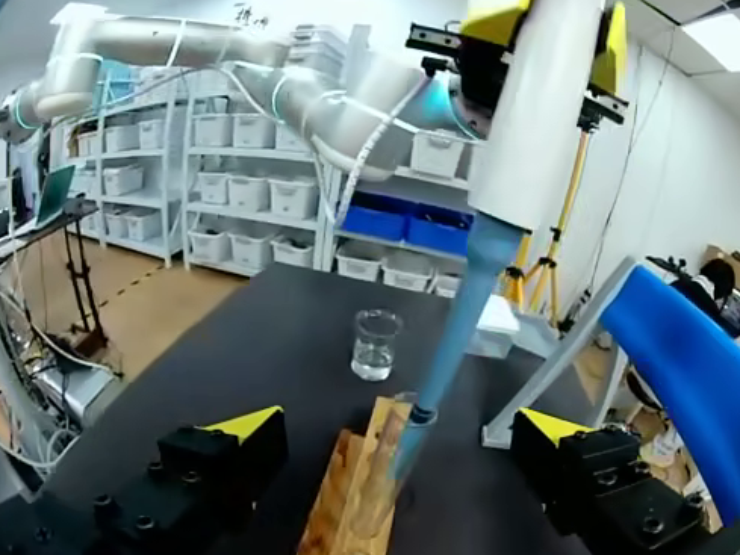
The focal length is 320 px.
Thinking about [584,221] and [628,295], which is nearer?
[628,295]

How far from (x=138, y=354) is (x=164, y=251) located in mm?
1219

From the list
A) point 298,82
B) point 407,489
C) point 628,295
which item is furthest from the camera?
point 298,82

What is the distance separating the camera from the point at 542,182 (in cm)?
7.6

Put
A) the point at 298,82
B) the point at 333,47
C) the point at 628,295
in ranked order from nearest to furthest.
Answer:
1. the point at 628,295
2. the point at 298,82
3. the point at 333,47

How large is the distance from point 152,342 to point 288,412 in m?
1.61

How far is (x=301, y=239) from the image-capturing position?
2.27 m

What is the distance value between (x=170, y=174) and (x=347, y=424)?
2944 mm

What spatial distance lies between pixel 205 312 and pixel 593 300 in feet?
6.65

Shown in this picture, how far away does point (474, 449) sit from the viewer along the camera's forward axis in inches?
13.04

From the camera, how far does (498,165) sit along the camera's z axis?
7.9 cm

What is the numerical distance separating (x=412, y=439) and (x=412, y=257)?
2.07m

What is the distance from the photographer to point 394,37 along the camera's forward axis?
1845 millimetres

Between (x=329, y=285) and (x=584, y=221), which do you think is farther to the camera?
(x=584, y=221)

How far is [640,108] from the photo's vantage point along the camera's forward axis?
60.95 inches

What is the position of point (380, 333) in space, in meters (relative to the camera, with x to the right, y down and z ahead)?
(0.014, 0.078, 0.442)

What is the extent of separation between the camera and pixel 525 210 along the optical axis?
8.0 cm

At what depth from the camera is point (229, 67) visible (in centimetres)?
48.2

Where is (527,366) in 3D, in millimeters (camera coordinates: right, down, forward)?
(276, 156, 498)

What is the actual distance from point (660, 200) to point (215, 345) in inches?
119.04

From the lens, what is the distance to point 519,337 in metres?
0.55

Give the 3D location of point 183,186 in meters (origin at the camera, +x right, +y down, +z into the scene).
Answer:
(-1.399, -0.692, 2.032)
